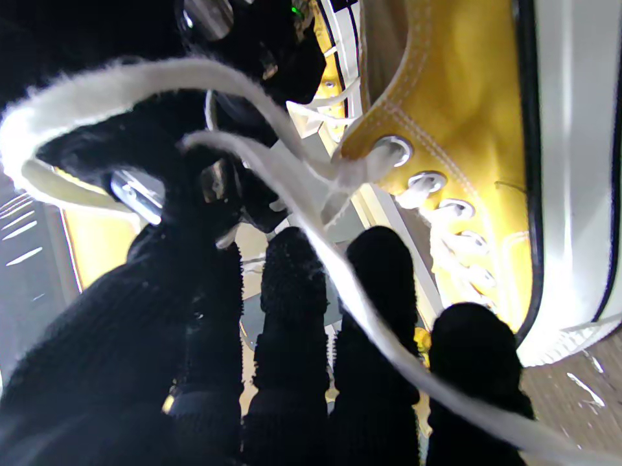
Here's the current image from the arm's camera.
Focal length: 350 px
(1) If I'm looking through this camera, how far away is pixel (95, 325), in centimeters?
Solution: Roughly 6.3 centimeters from the viewpoint.
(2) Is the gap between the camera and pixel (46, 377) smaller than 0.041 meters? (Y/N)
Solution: N
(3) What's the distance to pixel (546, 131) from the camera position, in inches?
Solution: Its depth is about 3.3 inches.
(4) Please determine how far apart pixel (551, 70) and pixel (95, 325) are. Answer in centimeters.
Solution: Approximately 10.3 centimeters.
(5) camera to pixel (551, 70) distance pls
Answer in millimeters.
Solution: I'd say 76 millimeters.
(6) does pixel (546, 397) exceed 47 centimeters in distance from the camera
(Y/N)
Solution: N
